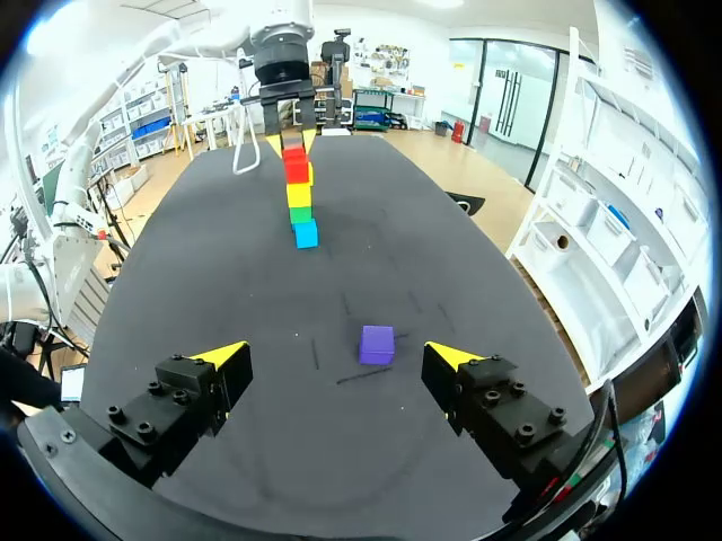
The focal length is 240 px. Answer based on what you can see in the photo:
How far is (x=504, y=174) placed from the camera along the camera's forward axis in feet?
8.903

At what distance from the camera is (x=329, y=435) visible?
0.560 feet

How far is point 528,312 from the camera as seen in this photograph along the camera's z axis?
265mm

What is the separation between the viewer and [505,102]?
2422mm

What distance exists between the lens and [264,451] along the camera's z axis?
153mm

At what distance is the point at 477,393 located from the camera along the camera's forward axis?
0.190ft

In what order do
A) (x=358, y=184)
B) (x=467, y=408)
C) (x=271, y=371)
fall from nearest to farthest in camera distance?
(x=467, y=408), (x=271, y=371), (x=358, y=184)

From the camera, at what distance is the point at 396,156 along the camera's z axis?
64.0 cm

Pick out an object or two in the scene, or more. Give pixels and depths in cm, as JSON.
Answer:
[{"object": "purple cube", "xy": [377, 345], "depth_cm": 20.8}, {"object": "tower", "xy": [301, 198], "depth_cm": 30.8}]

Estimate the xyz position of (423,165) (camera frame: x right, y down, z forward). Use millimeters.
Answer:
(908, -1159, 2541)

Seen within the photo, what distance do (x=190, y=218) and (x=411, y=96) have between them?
13.881 feet

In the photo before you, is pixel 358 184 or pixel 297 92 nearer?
pixel 297 92

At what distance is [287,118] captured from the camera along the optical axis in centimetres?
338.1

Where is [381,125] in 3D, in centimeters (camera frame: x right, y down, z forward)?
(58.2, -226.3, 342.3)

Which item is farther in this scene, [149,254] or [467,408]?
[149,254]

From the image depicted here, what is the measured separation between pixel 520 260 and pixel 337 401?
162.2 centimetres

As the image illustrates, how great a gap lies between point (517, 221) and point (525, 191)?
3.494 feet

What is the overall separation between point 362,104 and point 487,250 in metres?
4.003
